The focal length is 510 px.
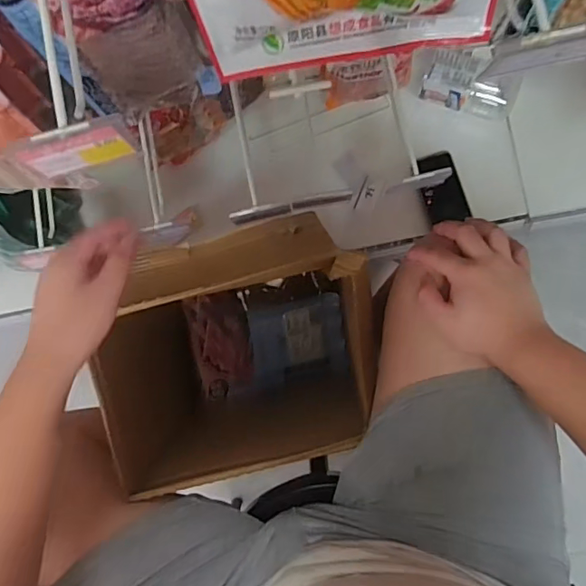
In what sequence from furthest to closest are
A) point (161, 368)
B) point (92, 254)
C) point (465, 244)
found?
point (161, 368) > point (465, 244) > point (92, 254)

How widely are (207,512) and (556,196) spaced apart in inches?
37.11

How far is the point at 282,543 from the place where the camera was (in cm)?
52.4

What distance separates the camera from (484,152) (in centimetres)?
96.2

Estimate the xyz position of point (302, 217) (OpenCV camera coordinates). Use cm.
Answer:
(1.2, -9.2, 61.6)

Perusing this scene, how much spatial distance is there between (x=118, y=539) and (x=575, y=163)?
1051mm

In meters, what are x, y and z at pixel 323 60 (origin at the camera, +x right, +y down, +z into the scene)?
(0.019, -0.142, 0.308)

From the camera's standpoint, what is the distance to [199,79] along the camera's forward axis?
0.622m

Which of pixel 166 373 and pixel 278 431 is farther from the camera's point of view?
pixel 278 431

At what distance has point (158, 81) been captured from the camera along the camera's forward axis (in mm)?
598

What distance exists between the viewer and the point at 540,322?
498mm

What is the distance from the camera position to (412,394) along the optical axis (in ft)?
1.733

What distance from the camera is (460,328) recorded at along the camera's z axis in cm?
49.4

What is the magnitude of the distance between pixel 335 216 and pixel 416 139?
0.707ft

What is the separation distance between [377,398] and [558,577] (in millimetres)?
247

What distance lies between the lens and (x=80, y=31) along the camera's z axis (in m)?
0.471

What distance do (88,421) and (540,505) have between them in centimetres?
52.5

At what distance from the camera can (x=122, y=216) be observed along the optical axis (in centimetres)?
105.0

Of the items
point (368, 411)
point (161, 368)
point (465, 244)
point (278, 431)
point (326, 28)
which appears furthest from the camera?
point (278, 431)

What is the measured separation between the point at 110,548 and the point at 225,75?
1.644 ft

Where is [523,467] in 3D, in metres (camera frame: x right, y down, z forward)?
(0.228, 0.173, 0.497)

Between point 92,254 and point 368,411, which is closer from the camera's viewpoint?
point 92,254
